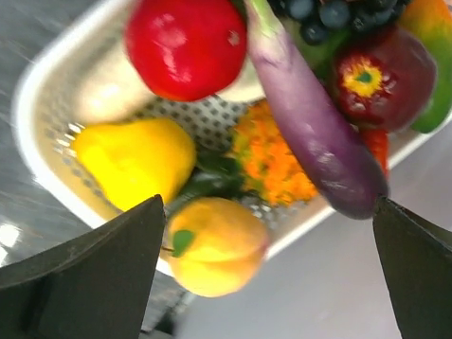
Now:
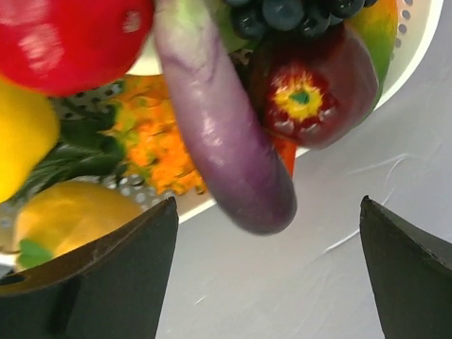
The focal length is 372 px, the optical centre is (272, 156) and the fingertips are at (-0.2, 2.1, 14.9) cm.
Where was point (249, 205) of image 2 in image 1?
[339, 177]
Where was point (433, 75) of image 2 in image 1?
out of view
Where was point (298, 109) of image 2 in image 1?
[365, 87]
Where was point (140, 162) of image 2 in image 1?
[254, 172]
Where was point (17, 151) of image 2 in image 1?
[170, 162]
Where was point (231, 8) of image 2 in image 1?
[299, 24]
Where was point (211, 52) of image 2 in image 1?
[288, 50]
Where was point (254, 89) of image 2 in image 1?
[330, 85]
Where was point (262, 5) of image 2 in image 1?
[319, 14]
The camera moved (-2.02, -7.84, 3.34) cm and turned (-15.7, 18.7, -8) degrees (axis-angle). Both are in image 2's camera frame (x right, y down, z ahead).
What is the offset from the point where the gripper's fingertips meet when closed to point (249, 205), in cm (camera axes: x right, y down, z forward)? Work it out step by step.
Same point in image 1: (339, 177)
Lens distortion: small
Without the rotation = (339, 177) rotated by (15.7, -18.7, 8) degrees = (220, 74)
Parallax in y = 74 - 205 = -131 px
Pixels from centre = 74 - 156 = -82 px
Depth = (focal length * move down - pixels from centre * move ahead) / parallax = (372 * (-7.84) - (-82) * 3.34) / (-131) = (-2916.48 - (-273.88)) / (-131) = -2642.6 / (-131) = 20.2 cm
Right of the camera = (x - centre x) * depth / focal length = (249 - 272) * 20.2 / 372 = -1.2 cm
Down from the camera = (y - centre y) * depth / focal length = (205 - 156) * 20.2 / 372 = 2.7 cm
Offset = (right, down, depth) - fingertips = (-1.2, 2.7, 20.2) - (-0.2, 2.1, 14.9) = (-1.0, 0.6, 5.3) cm
Between the fingers? no
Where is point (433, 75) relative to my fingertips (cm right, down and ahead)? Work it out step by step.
Same point in image 1: out of view, so can't triangulate
Estimated depth ≈ 30.8 cm
Right of the camera ≈ 13.5 cm
Down from the camera ≈ -6.8 cm
Offset = (right, down, depth) - fingertips = (13.5, -6.8, 30.8) - (-0.2, 2.1, 14.9) = (13.7, -8.9, 15.9) cm
Between the fingers? no
